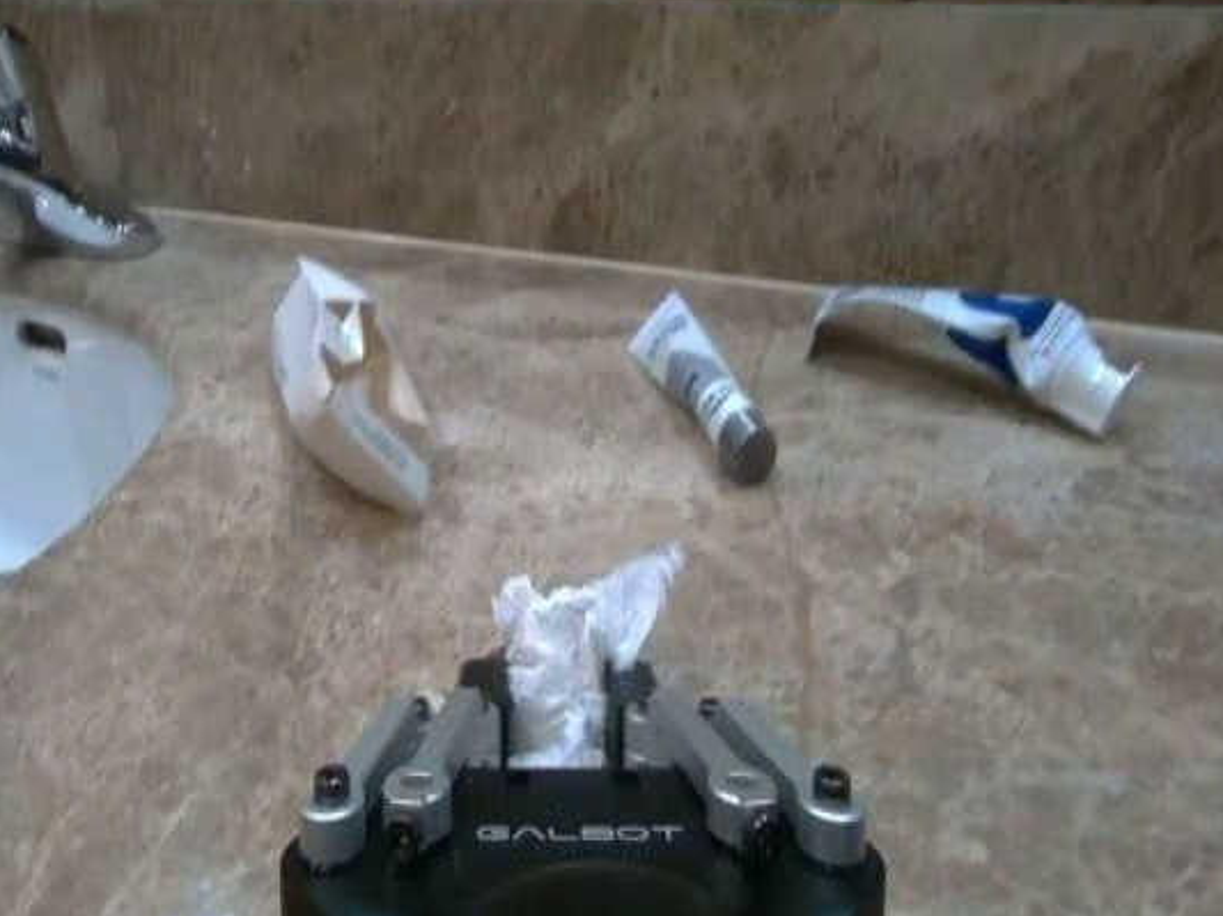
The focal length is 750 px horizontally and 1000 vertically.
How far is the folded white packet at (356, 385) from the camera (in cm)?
29.9
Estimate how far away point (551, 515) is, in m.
0.299
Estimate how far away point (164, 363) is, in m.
0.423
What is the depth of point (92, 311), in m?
0.492
